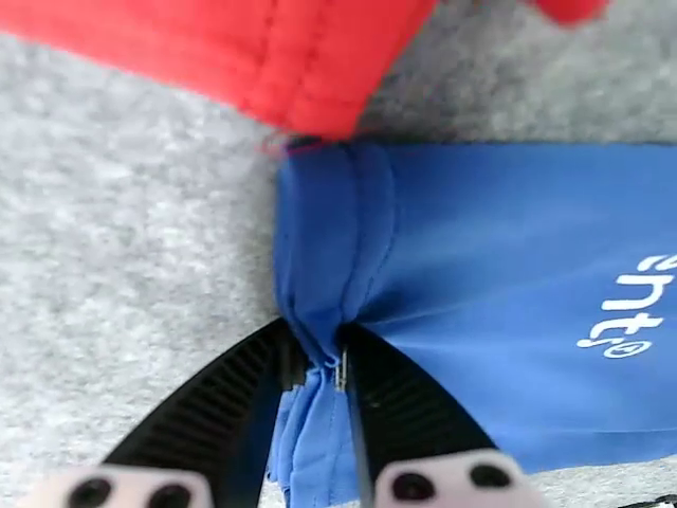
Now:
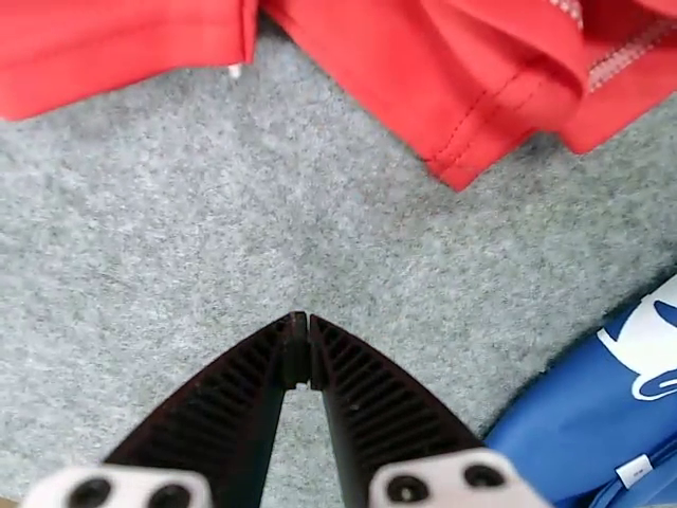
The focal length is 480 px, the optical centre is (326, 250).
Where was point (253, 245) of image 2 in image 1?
[52, 302]
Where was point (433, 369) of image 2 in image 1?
hidden
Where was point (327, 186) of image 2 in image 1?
[106, 191]
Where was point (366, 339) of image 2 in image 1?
hidden
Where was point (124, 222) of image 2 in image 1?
out of view
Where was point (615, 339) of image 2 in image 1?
out of view
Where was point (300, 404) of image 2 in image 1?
hidden
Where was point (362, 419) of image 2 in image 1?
on the gripper
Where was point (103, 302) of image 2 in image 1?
out of view
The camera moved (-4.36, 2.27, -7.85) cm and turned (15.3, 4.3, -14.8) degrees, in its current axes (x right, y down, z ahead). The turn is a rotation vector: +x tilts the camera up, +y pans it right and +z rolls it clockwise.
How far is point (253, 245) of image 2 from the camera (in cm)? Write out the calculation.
Same point in image 1: (52, 302)
Lens distortion: small
Without the rotation = (52, 302) rotated by (-15.3, -4.3, 14.8) degrees = (-35, 357)
Shift in x = -35 − 253 = -288 px
Pixels from centre = -35 − 326 = -361 px
Depth = (focal length × move right − pixels from centre × move ahead) / shift = (480 × (-4.36) − (-361) × (-7.85)) / (-288) = (-2092.8 − 2833.85) / (-288) = -4926.65 / (-288) = 17.1 cm
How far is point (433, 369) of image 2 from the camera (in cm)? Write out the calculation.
Same point in image 1: hidden, so can't triangulate
Estimated depth ≈ 20.5 cm
